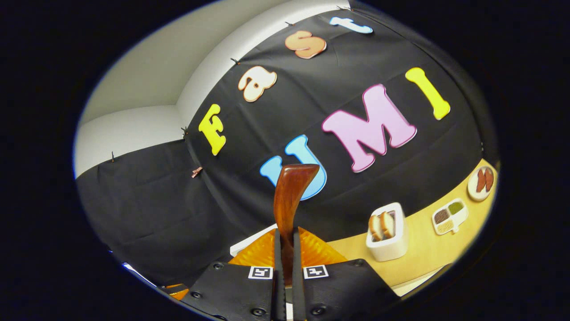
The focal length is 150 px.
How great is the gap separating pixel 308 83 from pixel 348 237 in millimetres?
992

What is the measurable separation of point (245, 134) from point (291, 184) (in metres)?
0.74

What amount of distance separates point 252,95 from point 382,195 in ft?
3.03

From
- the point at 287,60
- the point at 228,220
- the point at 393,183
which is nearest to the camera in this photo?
the point at 393,183

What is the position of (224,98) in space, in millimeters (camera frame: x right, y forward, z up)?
(-396, 781, 480)

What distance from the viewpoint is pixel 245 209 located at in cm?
80.3

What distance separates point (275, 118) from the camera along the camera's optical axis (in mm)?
707

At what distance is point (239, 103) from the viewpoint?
76.2 cm

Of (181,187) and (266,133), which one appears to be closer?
(266,133)

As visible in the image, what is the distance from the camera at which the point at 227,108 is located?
30.78 inches

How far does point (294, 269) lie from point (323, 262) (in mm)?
20

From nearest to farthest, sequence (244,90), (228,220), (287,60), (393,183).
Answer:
(393,183) < (287,60) < (244,90) < (228,220)

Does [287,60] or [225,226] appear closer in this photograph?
[287,60]

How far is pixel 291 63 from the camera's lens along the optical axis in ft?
1.92

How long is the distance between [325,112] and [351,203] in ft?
1.70

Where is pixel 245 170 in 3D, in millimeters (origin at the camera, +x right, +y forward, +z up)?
(-227, 790, -47)

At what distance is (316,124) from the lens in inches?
24.73

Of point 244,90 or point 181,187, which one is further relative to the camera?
point 181,187

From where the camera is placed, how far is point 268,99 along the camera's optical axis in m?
0.70

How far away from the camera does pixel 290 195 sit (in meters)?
0.10

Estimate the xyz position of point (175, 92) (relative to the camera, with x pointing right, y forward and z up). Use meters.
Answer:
(-1.135, 0.954, 0.834)

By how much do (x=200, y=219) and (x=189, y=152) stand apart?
0.59m

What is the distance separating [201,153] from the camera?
852 millimetres
